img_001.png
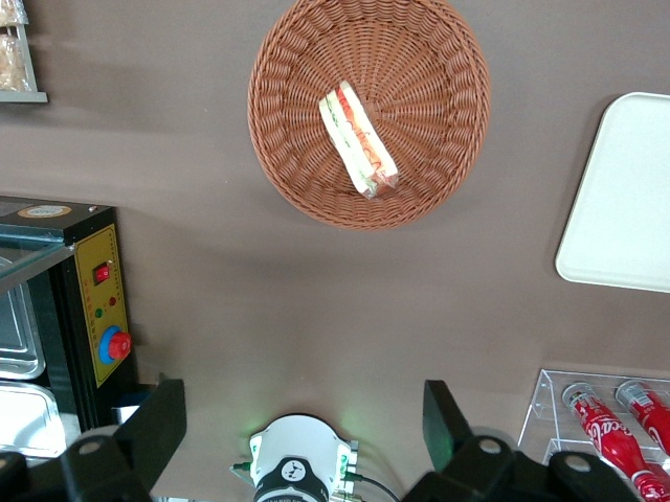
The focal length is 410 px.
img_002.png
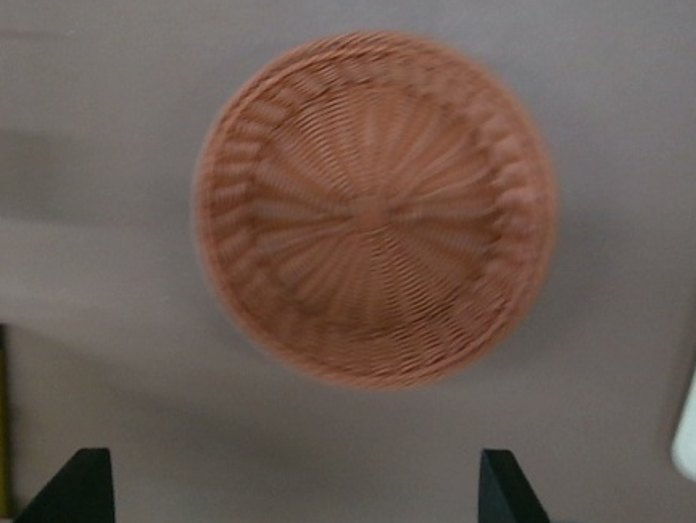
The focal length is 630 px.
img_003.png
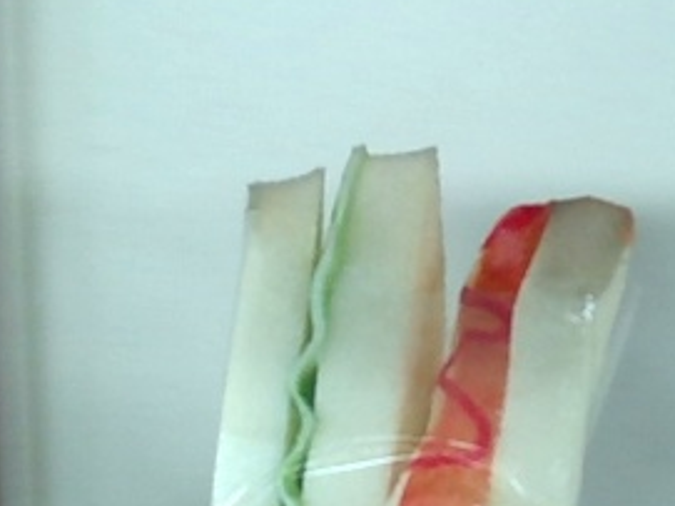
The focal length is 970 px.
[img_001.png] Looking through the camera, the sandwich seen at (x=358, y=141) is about 472 millimetres away.
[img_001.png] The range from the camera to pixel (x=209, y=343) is 689 millimetres.
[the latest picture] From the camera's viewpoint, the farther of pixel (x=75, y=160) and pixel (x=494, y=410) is pixel (x=75, y=160).
